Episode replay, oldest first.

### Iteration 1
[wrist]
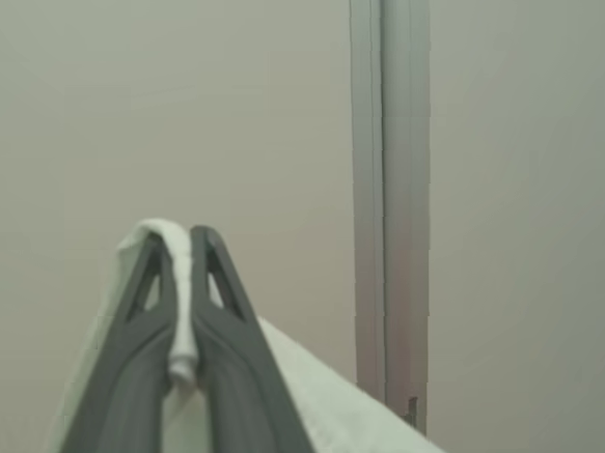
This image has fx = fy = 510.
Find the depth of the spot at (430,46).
45.0 centimetres
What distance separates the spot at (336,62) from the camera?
42.3 centimetres

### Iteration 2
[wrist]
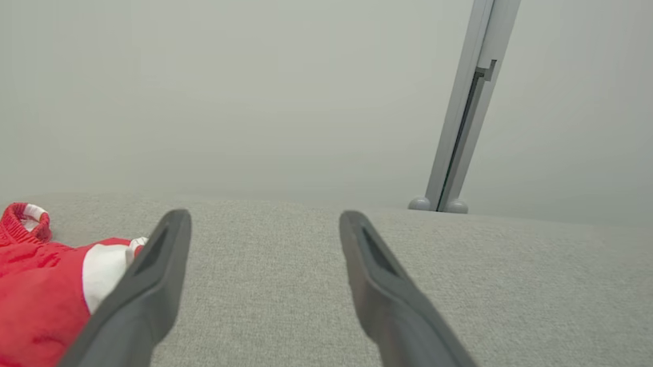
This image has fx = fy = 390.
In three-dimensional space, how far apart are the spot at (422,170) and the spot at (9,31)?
79.2 centimetres
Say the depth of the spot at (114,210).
41.7 centimetres
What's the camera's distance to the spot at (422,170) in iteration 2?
76.6 centimetres
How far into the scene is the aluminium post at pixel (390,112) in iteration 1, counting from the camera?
44.7 centimetres
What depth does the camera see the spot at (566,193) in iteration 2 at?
79.6 centimetres
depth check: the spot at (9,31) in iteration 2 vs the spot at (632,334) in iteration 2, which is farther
The spot at (9,31) in iteration 2
